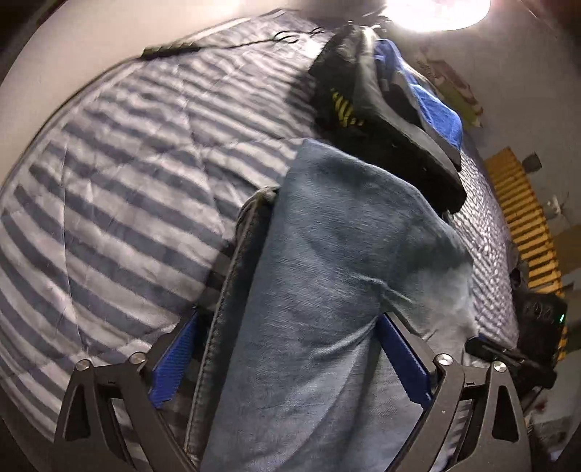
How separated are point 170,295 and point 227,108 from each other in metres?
0.15

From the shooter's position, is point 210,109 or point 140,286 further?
point 210,109

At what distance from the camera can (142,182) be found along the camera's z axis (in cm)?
10.9

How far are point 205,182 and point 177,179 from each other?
0.061 ft

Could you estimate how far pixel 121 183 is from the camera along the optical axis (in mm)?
102

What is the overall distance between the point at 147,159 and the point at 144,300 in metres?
0.09

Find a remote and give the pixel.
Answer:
(171, 51)

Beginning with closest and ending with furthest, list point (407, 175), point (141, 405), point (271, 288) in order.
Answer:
point (141, 405) → point (271, 288) → point (407, 175)

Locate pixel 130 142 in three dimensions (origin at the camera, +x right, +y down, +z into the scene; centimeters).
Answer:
(-10.9, -7.1, 10.9)

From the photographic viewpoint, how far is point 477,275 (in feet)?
0.91

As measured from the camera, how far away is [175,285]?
0.344 feet

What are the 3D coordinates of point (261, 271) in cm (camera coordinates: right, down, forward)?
(-1.3, 1.0, 9.6)

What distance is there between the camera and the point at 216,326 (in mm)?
90

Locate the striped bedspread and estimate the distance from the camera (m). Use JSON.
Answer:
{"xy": [120, 203], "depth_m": 0.099}

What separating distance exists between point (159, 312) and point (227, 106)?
0.17 meters

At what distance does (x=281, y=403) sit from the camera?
0.269 ft

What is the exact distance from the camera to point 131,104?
0.11 metres

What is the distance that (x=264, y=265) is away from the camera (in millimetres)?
96

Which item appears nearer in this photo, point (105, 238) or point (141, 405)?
point (141, 405)
